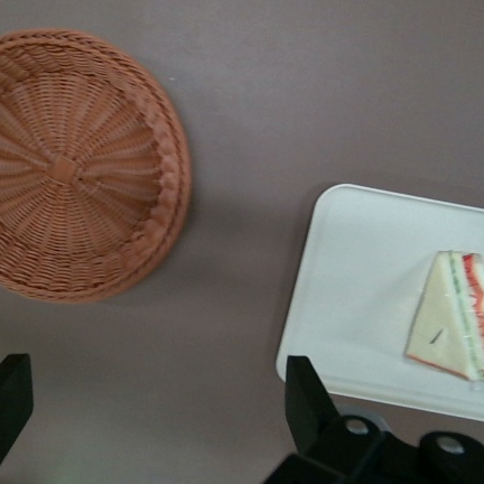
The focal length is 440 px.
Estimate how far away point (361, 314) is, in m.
0.535
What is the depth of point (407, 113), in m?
0.481
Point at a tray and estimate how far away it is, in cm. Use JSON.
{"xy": [360, 271], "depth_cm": 52.3}
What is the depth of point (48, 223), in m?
0.518
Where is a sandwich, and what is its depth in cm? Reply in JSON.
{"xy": [458, 314], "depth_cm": 52.0}
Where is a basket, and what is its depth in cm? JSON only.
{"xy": [57, 165], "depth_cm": 50.1}
